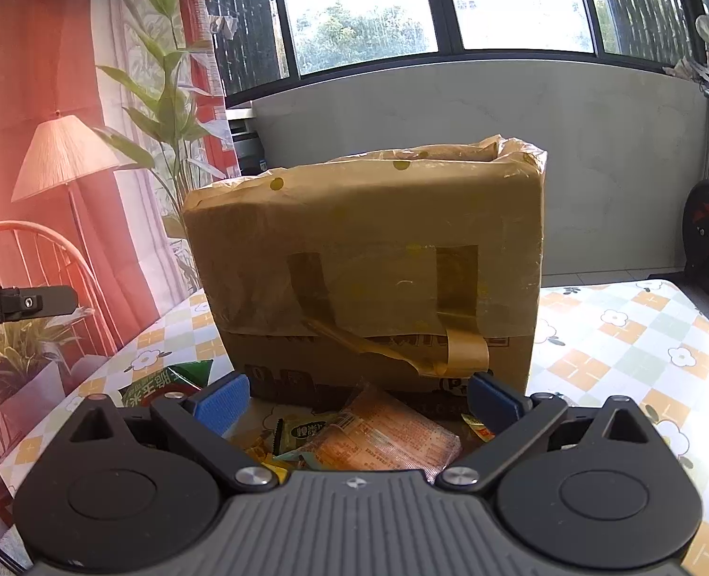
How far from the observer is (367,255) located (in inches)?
9.52

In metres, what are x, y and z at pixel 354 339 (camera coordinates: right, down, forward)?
(0.000, 0.041, 0.274)

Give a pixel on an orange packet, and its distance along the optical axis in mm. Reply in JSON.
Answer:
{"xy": [387, 439], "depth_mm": 224}

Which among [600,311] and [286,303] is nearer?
[286,303]

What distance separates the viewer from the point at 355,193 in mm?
221

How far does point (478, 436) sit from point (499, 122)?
1.366 m

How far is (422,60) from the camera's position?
50.62 inches

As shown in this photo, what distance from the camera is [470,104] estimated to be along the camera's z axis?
123.2 cm

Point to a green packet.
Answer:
[166,385]

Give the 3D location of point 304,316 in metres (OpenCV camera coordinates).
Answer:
(-0.040, 0.023, 0.282)

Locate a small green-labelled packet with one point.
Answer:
[302, 432]

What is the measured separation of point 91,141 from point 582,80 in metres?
1.656

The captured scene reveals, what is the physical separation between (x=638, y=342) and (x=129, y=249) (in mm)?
824

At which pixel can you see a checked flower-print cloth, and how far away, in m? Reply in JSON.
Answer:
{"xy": [618, 349], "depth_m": 0.316}

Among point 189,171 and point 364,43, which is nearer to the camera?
point 189,171

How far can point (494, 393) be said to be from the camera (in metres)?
0.102

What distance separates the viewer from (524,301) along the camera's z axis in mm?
224

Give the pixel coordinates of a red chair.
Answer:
(33, 255)

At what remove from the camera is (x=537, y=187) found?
0.190 metres

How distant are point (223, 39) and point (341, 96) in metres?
0.797

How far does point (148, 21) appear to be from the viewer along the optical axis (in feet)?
1.670

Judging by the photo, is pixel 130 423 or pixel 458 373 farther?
pixel 458 373
